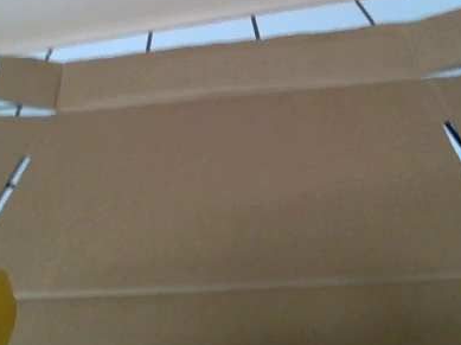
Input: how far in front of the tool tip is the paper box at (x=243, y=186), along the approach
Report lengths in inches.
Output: 6.1
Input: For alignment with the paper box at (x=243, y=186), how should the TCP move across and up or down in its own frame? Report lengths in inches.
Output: right: 0.2, down: 3.2
